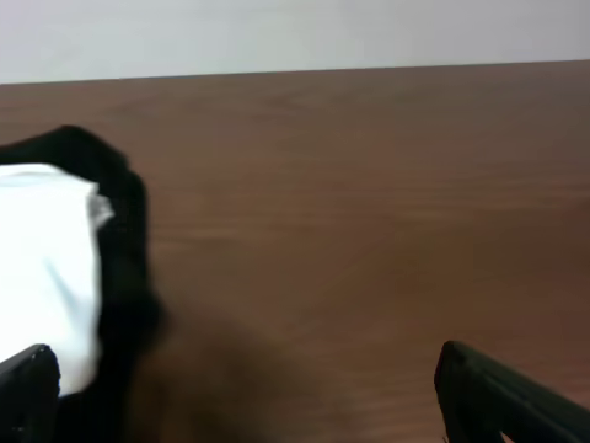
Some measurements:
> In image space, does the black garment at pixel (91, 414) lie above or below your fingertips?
Below.
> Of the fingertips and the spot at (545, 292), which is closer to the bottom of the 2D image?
The fingertips.
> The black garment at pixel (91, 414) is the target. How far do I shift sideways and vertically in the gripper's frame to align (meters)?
Left 0.07 m, down 0.10 m.
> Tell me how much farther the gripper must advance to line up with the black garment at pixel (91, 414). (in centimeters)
Around 7 cm.
